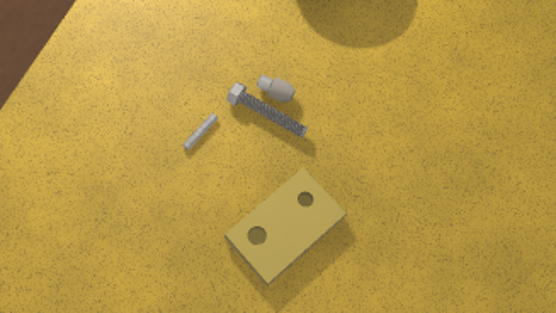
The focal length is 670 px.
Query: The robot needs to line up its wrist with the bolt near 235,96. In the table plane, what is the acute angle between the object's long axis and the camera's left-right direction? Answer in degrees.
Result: 31
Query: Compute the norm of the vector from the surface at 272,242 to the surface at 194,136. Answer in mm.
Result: 117
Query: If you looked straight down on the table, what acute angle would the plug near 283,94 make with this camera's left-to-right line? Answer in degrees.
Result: 26
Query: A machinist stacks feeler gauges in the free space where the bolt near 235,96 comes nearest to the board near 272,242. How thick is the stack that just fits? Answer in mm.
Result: 29
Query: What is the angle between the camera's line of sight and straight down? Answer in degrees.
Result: 20
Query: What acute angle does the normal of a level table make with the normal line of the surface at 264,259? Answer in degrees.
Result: 1
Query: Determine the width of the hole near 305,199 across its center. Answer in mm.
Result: 14
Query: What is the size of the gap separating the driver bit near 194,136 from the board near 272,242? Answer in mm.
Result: 80
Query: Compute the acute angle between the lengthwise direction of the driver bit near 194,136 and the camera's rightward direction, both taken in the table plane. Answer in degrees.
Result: 51
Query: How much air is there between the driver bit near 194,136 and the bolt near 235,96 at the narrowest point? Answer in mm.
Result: 16
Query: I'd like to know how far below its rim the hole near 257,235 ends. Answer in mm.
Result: 8
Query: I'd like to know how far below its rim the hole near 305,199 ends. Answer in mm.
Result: 10
